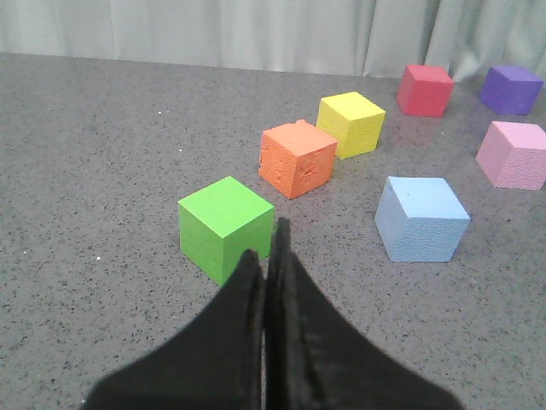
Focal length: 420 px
Looking at the red cube at (425, 89), how wide is it?
1) 20.6 cm
2) 8.0 cm
3) 12.8 cm
4) 33.2 cm
Answer:
2
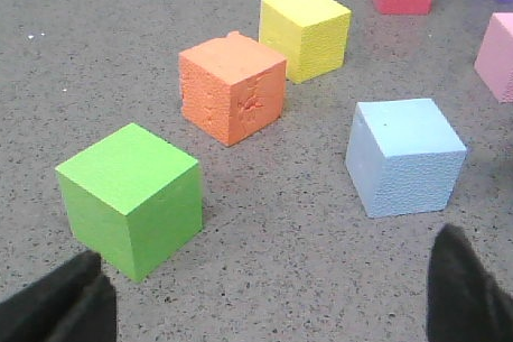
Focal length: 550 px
Looking at the green cube at (130, 186), how wide is it?
1) 22.3 cm
2) 35.2 cm
3) 14.1 cm
4) 8.9 cm
Answer:
4
